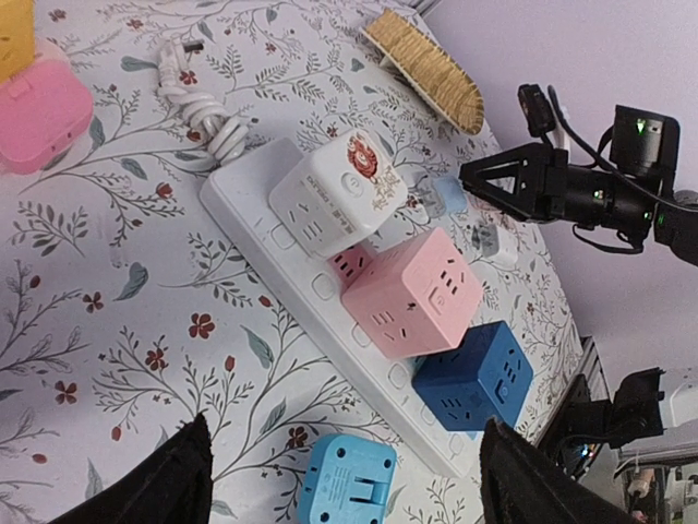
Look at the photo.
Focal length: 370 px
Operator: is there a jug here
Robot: no
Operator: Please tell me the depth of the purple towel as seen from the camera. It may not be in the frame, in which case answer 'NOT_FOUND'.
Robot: NOT_FOUND
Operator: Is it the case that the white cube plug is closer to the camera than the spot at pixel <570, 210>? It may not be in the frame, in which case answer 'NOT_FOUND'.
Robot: yes
